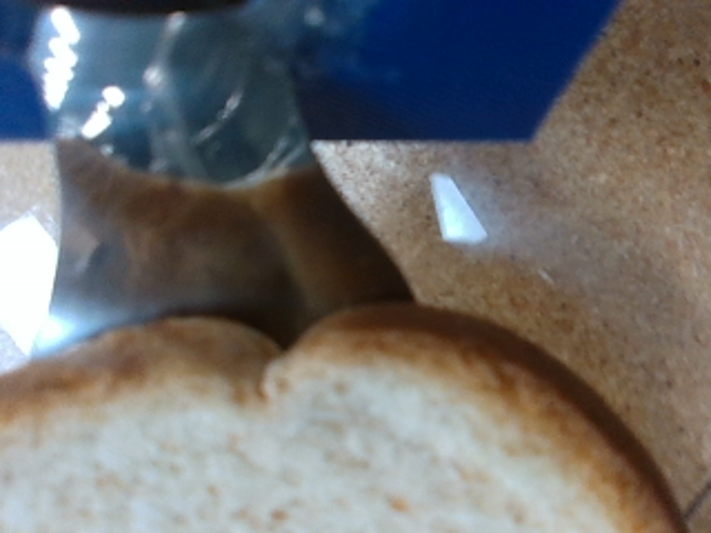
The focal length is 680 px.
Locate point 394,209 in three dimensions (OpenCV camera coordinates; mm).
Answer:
(6, -11, 137)

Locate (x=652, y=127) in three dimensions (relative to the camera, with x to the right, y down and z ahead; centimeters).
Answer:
(5.2, -2.5, 12.4)

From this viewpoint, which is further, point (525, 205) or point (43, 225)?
point (43, 225)

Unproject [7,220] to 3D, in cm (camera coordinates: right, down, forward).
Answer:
(-8.2, -1.0, 15.7)

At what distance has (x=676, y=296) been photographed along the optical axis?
129mm

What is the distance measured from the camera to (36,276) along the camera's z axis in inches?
6.19

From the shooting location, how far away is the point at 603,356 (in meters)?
0.134

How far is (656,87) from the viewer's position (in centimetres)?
12.3

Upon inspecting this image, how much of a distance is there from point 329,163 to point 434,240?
2.7 centimetres

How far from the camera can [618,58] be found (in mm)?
123

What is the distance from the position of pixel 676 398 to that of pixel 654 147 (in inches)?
1.92

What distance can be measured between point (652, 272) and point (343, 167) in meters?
0.063

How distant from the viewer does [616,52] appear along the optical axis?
123 mm

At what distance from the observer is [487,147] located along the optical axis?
0.131m

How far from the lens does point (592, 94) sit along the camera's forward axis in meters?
0.125

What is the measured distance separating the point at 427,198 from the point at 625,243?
0.038m

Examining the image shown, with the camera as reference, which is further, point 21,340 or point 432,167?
point 21,340

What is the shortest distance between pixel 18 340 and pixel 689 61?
15.5cm

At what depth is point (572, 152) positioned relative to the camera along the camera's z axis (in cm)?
12.8
